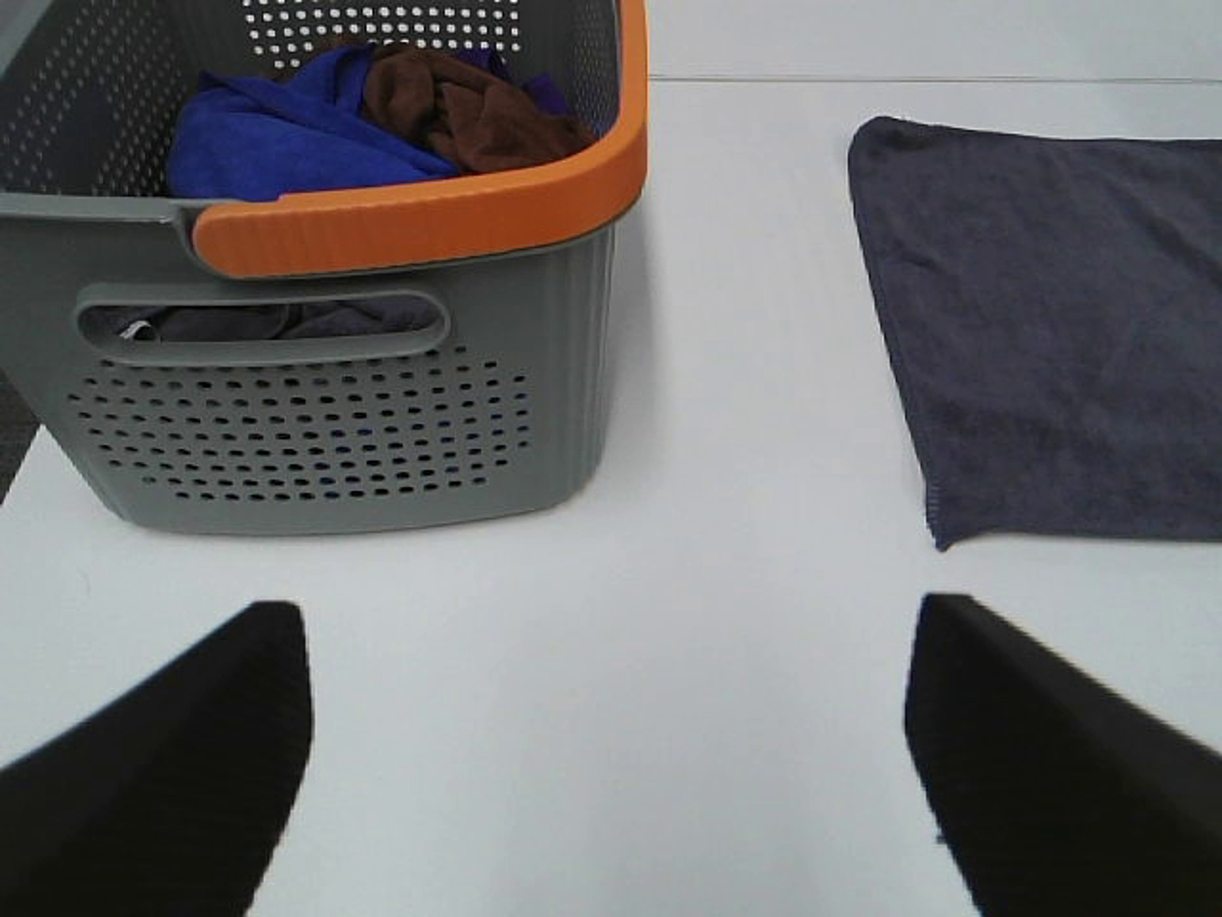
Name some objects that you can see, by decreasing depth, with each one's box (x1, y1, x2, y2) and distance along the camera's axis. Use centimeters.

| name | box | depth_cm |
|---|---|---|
| blue cloth | [453, 48, 573, 117] | 60.9 |
| dark gray cloth | [850, 118, 1222, 548] | 53.7 |
| brown cloth | [363, 44, 596, 174] | 51.7 |
| blue cloth | [168, 46, 458, 201] | 51.5 |
| dark gray cloth | [86, 296, 435, 342] | 41.1 |
| gray plastic laundry basket | [0, 0, 645, 535] | 37.1 |

